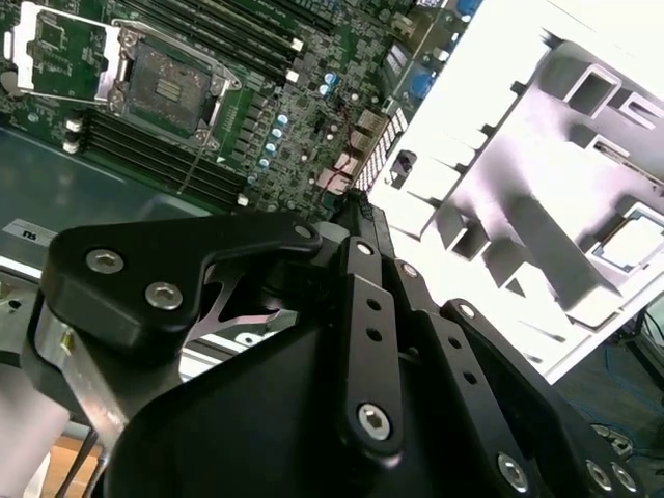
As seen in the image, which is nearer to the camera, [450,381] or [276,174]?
[450,381]

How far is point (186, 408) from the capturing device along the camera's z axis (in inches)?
2.40

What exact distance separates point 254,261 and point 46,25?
33.0 centimetres

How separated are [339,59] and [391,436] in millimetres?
301

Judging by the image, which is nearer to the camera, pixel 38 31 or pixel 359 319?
pixel 359 319

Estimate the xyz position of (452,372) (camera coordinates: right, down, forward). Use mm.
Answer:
(25, 26, 84)

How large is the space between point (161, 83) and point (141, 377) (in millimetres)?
311

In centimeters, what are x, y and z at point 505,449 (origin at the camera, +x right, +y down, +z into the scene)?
(3.0, 3.5, 7.0)

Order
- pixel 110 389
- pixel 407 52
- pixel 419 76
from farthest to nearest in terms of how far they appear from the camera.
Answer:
1. pixel 407 52
2. pixel 419 76
3. pixel 110 389

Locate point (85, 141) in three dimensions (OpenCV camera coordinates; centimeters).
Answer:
(-20.9, -8.9, 34.6)

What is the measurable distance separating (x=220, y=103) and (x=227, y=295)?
268 millimetres

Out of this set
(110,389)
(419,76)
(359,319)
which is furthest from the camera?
(419,76)

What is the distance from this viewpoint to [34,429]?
15.25 inches

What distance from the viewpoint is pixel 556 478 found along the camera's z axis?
0.264ft

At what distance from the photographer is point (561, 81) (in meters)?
0.306

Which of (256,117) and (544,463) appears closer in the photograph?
(544,463)

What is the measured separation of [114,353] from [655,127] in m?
0.429

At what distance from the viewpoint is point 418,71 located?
0.212 meters

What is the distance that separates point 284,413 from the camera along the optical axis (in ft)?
0.223

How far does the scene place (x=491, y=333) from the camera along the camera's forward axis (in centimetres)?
11.3

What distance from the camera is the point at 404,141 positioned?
192 millimetres

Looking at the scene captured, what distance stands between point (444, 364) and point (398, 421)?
23mm

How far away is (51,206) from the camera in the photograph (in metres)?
0.300
